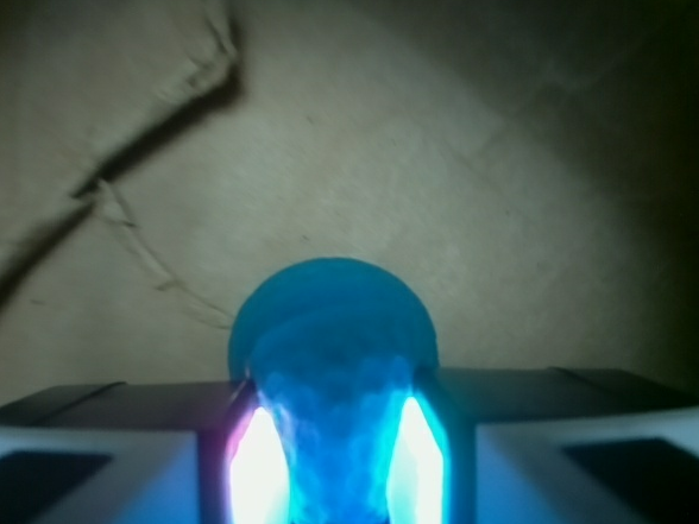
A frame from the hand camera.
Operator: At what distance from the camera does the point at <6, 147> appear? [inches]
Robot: Looks like 3.1 inches.
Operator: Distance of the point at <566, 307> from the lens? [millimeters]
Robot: I'd estimate 83 millimeters.
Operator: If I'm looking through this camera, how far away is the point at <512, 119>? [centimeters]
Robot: It's roughly 8.4 centimeters from the lens.
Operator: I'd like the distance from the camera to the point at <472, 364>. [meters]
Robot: Looks like 0.081 meters.
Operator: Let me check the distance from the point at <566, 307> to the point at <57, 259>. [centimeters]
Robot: My estimate is 10.8 centimeters.
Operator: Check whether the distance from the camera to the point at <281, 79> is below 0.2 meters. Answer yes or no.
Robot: Yes
